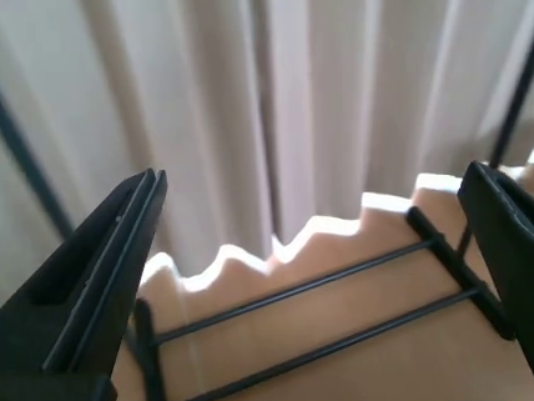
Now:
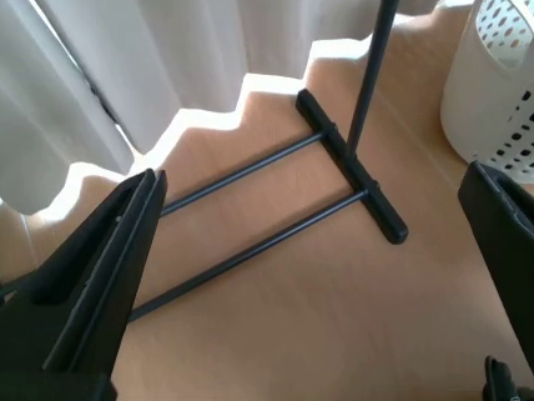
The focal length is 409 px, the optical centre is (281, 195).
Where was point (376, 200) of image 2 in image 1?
[486, 298]
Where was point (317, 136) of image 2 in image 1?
[427, 243]
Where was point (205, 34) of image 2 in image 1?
[351, 154]
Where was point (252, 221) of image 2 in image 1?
[373, 308]
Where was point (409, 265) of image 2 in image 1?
[523, 360]
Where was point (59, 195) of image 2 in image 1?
[208, 268]
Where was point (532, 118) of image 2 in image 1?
out of view
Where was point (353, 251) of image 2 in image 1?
[467, 342]
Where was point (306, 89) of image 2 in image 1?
[416, 206]
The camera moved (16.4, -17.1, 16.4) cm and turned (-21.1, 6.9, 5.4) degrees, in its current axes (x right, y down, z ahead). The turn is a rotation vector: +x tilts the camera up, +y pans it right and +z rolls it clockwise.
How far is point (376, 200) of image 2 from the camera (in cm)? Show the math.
In image 1: (486, 298)
Lens distortion: small
Without the rotation = (486, 298) rotated by (21.1, -6.9, -5.4) degrees = (426, 128)
Disparity in y = 128 - 200 = -72 px
Pixels from centre = 128 - 195 = -67 px
Depth = (focal length * move down - pixels from centre * move ahead) / disparity = (409 * (-17.1) - (-67) * 16.4) / (-72) = (-6993.9 - (-1098.8)) / (-72) = -5895.1 / (-72) = 81.9 cm
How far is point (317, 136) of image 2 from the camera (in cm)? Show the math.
In image 1: (427, 243)
Lens distortion: small
Without the rotation = (427, 243) rotated by (21.1, -6.9, -5.4) degrees = (373, 79)
Disparity in y = 79 - 136 = -57 px
Pixels from centre = 79 - 195 = -116 px
Depth = (focal length * move down - pixels from centre * move ahead) / disparity = (409 * (-17.1) - (-116) * 16.4) / (-57) = (-6993.9 - (-1902.4)) / (-57) = -5091.5 / (-57) = 89.3 cm
